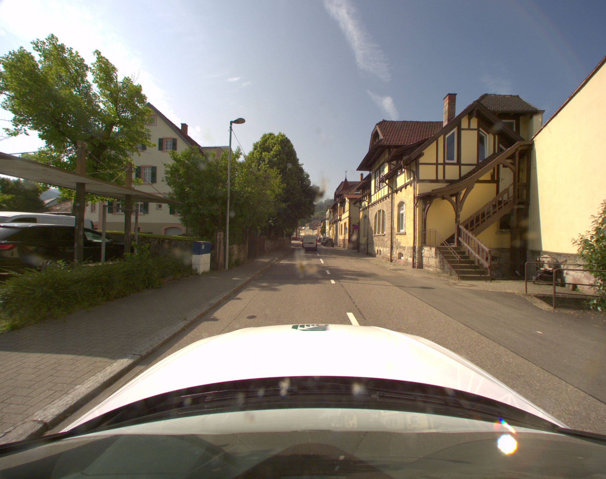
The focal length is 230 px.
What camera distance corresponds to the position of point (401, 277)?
893cm

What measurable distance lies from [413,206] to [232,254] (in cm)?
963

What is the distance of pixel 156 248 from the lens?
10.2 m

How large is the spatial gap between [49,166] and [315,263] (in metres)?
10.5

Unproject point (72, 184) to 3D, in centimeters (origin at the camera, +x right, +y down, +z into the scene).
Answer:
(-672, -151, 650)

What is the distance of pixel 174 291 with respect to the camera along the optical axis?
5.72 m

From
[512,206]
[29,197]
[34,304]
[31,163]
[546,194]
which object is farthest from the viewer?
[29,197]

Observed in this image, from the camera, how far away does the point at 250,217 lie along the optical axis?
38.6 ft

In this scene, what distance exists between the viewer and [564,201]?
7.78 m

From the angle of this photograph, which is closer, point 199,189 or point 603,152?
point 603,152

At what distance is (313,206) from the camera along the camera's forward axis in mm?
27756

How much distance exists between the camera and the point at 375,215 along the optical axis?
19.9 m

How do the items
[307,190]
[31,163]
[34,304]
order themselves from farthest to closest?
[307,190]
[31,163]
[34,304]

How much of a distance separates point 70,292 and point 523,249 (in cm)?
1593

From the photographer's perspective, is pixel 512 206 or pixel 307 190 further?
pixel 307 190

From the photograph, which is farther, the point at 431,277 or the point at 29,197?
the point at 29,197

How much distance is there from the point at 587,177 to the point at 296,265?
10868 millimetres

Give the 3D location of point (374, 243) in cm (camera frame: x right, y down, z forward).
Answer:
(583, 42, 1972)

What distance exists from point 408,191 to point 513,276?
20.9 ft

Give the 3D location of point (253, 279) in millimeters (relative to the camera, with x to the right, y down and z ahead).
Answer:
(-1927, 1483, 8162)

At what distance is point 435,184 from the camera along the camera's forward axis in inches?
466

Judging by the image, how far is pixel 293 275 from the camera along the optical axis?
29.1 feet

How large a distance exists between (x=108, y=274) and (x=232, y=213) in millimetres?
5546
